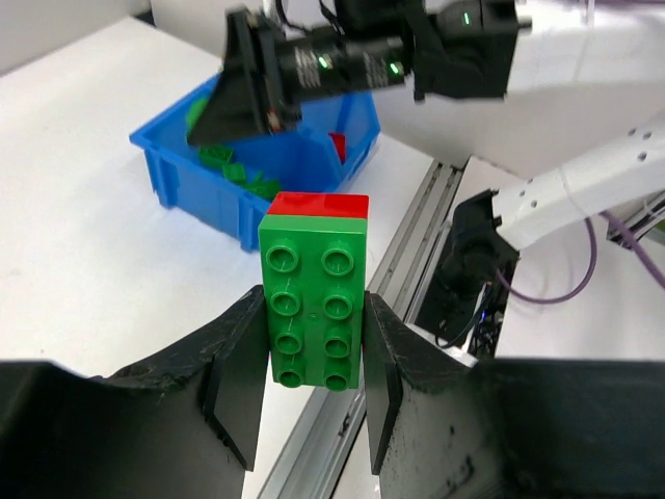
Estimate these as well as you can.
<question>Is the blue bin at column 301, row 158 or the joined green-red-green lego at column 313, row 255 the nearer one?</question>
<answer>Should be the joined green-red-green lego.</answer>
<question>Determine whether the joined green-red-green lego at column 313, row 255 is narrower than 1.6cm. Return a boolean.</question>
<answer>False</answer>
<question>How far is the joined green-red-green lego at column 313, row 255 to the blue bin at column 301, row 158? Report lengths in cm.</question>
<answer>The distance is about 48.7cm.</answer>
